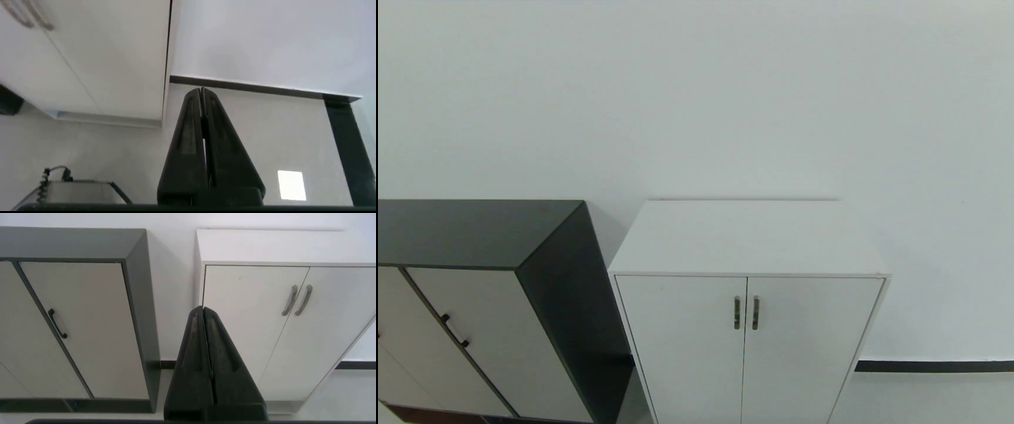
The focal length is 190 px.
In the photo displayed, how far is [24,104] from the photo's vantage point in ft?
3.041

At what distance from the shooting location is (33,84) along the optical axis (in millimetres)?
696

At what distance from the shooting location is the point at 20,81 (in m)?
0.676

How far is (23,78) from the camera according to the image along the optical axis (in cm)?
65.7

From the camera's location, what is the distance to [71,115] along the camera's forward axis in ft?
3.083

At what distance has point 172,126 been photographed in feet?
3.264
